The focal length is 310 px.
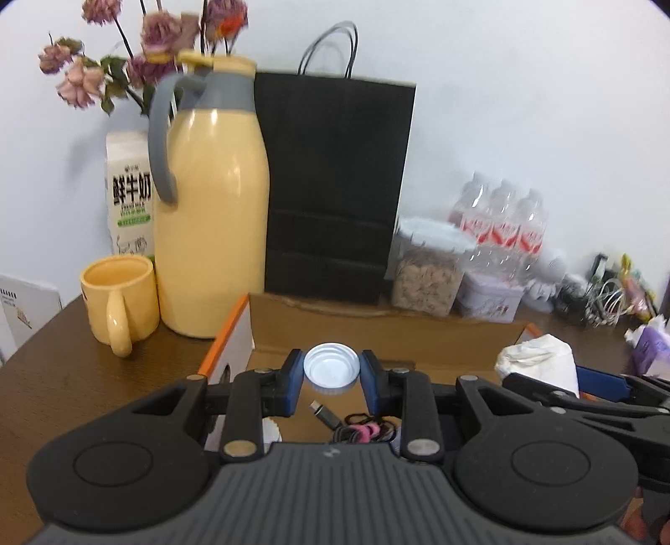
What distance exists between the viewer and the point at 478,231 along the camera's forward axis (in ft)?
1.648

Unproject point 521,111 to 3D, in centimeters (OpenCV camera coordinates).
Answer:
(36.0, -32.1, 45.5)

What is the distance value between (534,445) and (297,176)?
420mm

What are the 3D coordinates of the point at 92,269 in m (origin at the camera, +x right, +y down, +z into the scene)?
(-0.294, -0.012, 0.300)

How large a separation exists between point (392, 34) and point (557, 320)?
624 mm

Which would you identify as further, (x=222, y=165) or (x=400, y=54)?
(x=400, y=54)

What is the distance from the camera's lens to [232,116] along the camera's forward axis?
27.7cm

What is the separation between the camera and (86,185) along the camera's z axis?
51.0 centimetres

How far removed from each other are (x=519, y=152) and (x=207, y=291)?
0.582m

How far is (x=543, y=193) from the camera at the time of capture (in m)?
0.518

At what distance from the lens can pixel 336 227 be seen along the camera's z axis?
1.445ft

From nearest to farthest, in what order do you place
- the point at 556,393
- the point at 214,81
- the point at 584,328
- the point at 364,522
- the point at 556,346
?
1. the point at 364,522
2. the point at 556,393
3. the point at 556,346
4. the point at 214,81
5. the point at 584,328

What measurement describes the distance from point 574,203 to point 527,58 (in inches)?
12.85

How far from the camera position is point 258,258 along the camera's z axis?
0.361 meters

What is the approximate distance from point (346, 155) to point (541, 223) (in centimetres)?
40.3

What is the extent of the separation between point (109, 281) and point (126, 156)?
17.3 cm

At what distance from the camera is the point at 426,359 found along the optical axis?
34.3 centimetres

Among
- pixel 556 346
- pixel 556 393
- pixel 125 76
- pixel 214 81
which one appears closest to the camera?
pixel 556 393

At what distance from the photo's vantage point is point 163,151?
0.231 m

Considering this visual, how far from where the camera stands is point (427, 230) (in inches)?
17.51

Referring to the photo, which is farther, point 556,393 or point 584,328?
point 584,328

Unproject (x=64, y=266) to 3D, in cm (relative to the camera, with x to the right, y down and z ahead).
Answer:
(-69.4, -3.4, 58.7)

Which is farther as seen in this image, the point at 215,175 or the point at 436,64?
the point at 436,64
